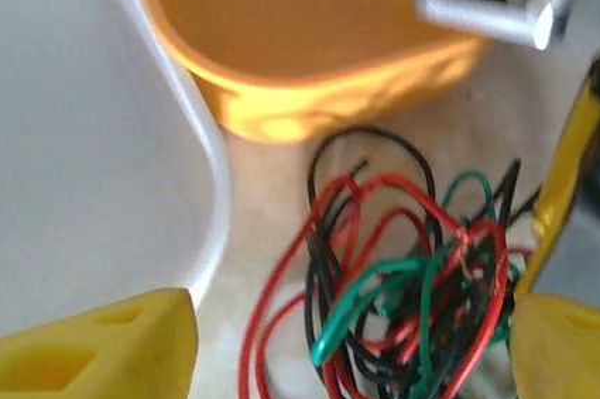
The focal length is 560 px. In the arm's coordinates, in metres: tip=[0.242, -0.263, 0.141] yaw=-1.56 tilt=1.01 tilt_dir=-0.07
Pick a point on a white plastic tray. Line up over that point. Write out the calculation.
White plastic tray: at (68, 172)
Going straight down, the gripper lands at: (308, 393)
Error right in the image ≈ -0.104 m
Error up in the image ≈ 0.082 m
Image right, in the arm's axes = (cos(yaw), sin(yaw)) = (cos(-1.56), sin(-1.56)) = (0.011, -1.000)
Image up, in the arm's axes = (-sin(yaw), cos(yaw)) = (1.000, 0.011)
Move = error right × image right + error up × image up = -0.104 × (0.011, -1.000) + 0.082 × (1.000, 0.011) = (0.081, 0.105) m
New position = tip + move = (0.242, -0.263) + (0.081, 0.105) = (0.323, -0.158) m
Length of the move = √(0.081² + 0.105²) = 0.133 m
Already lined up (within 0.02 m)? 0.133 ≥ 0.02, so no
